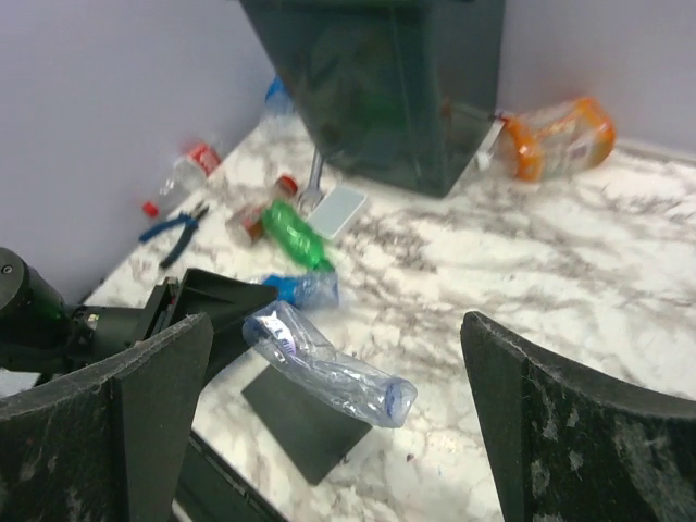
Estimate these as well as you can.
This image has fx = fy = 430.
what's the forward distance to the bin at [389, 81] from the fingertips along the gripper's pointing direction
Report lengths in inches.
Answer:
16.8
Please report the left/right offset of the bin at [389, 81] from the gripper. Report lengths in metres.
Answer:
0.055 to the right
